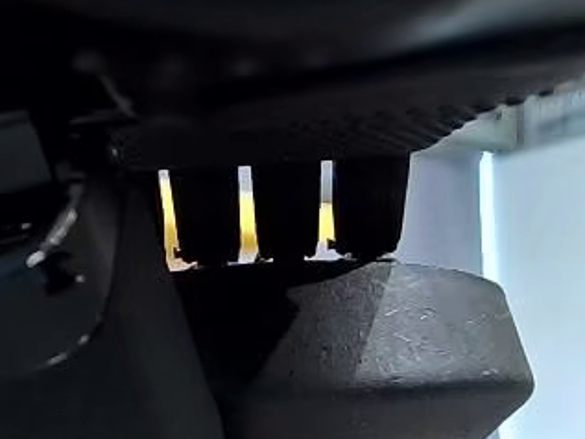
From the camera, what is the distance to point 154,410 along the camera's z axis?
61 mm

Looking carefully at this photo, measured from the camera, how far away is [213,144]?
0.073 m

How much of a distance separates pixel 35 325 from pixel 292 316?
4.6 centimetres

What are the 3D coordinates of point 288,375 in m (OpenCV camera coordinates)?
(-0.001, 0.024, 0.084)

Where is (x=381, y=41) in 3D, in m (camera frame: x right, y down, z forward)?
(0.008, -0.016, 0.055)

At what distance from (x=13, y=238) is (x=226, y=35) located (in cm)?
2.9

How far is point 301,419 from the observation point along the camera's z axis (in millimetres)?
83

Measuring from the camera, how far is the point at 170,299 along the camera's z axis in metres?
0.065

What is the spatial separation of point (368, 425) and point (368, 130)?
45 millimetres

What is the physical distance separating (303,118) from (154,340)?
0.099 feet

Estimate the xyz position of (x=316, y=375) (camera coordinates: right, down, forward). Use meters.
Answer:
(0.004, 0.024, 0.085)

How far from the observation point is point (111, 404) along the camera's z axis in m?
0.059

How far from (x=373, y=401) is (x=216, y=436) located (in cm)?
2.7

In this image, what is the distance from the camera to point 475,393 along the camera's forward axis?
0.308 ft

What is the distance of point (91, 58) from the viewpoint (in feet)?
0.173

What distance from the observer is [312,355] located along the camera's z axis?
8.7 cm

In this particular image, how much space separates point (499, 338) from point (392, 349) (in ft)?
0.081

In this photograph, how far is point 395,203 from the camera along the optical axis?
0.133 meters
